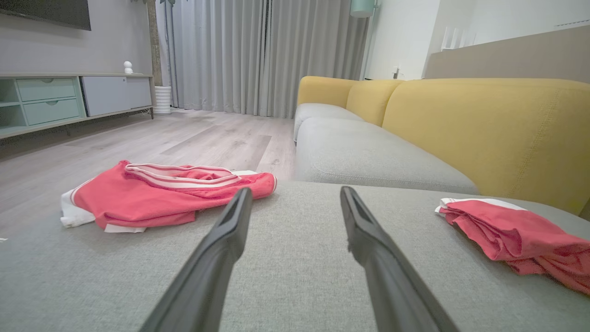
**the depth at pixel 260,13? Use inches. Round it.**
124 in.

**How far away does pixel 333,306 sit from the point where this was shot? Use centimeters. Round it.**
21 cm.

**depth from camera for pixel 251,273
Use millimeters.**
238 mm.

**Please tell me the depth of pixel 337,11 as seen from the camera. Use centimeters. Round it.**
316 cm.

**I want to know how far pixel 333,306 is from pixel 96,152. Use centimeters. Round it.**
192 cm.

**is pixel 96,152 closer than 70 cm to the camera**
No.

